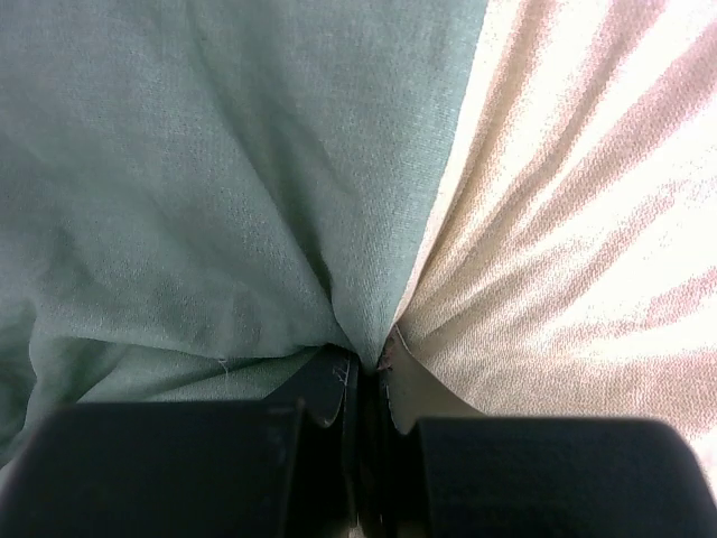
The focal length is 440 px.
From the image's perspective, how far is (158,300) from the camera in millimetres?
119

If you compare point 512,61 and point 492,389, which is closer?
point 512,61

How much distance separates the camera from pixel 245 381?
120 mm

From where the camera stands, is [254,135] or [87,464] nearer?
[87,464]

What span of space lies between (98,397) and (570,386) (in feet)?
0.45

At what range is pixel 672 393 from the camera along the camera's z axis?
129 millimetres

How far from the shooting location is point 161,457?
3.3cm

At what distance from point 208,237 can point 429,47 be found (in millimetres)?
71

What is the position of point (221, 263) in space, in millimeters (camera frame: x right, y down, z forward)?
(-39, -2, 118)

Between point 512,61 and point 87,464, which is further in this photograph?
point 512,61

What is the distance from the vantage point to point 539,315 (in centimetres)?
11.8

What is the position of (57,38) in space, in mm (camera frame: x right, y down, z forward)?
(-74, -56, 104)

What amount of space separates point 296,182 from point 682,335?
0.12m

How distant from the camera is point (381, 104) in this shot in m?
0.10

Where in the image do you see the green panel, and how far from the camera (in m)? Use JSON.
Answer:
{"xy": [202, 202], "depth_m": 0.111}

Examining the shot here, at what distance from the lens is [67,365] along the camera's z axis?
0.411 ft

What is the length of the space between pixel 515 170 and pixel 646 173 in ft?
0.11

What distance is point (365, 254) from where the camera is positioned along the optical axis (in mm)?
108
